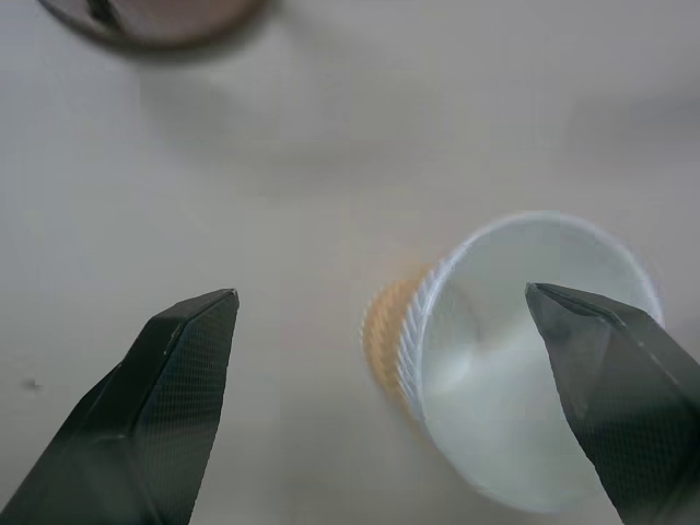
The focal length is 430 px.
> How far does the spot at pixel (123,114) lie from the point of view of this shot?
approximately 17.5 centimeters
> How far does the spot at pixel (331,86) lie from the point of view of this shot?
approximately 19.7 centimeters
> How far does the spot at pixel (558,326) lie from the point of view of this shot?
approximately 8.6 centimeters
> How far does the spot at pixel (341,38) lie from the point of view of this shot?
approximately 19.9 centimeters
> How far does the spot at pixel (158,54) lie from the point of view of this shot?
approximately 17.7 centimeters
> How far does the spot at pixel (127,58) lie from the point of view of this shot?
approximately 17.5 centimeters
